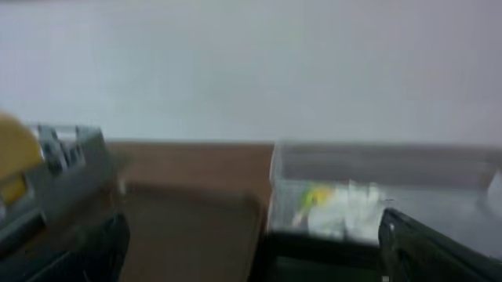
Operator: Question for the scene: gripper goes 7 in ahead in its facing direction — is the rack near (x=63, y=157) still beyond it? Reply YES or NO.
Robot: YES
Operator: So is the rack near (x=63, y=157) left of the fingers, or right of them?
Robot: left
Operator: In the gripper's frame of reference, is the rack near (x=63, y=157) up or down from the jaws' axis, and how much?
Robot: 5.0 in down
